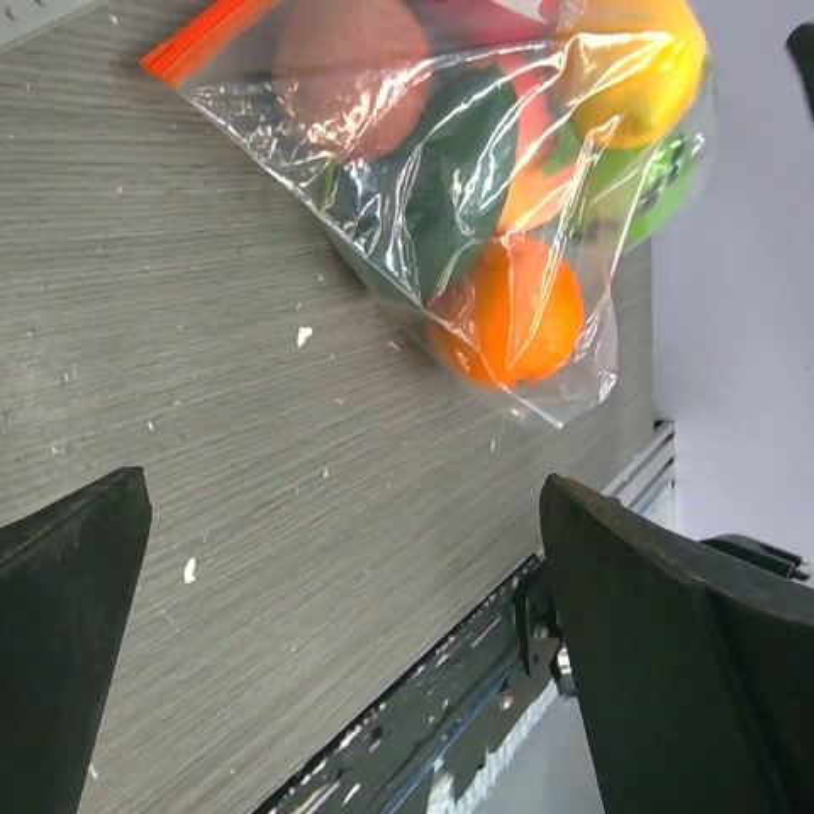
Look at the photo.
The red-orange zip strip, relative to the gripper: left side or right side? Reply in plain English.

The lateral correction needed for the red-orange zip strip is to the left.

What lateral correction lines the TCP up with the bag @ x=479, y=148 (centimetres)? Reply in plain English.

Taken left-right from the claw, the bag @ x=479, y=148 is located 5.1 cm to the right.

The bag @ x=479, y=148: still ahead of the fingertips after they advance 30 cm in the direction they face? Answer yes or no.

no

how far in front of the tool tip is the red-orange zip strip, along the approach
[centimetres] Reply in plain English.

The remaining forward travel before the fingers are even with the red-orange zip strip is 14.3 cm.

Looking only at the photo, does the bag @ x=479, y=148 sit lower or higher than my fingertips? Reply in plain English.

In the photo, the bag @ x=479, y=148 appears higher than the fingertips.

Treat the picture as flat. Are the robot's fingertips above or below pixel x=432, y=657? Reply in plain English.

The robot's fingertips appear above pixel x=432, y=657 in the picture.

